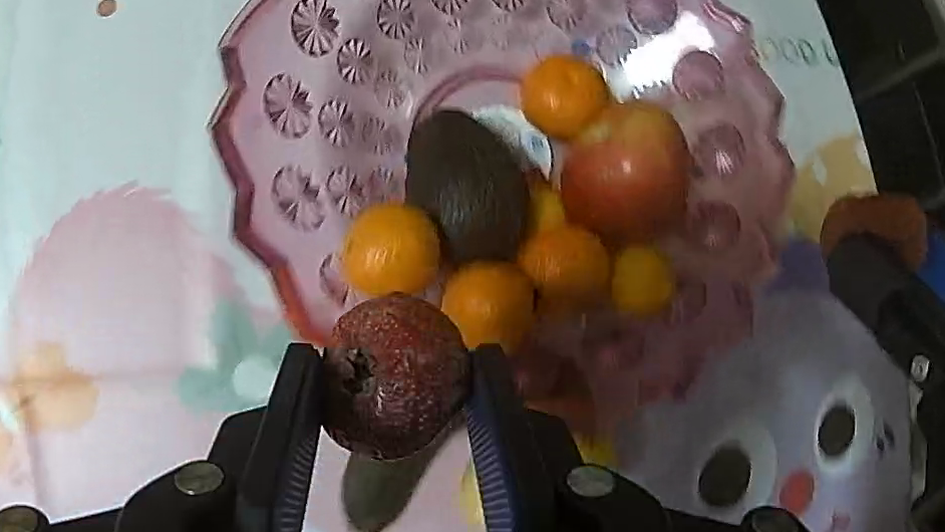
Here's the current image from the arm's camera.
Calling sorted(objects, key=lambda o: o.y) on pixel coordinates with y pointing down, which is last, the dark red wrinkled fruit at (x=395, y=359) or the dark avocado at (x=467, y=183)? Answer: The dark red wrinkled fruit
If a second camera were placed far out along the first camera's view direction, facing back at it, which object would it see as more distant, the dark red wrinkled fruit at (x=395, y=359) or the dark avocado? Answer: The dark red wrinkled fruit
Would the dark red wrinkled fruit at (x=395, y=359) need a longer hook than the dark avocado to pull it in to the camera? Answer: No
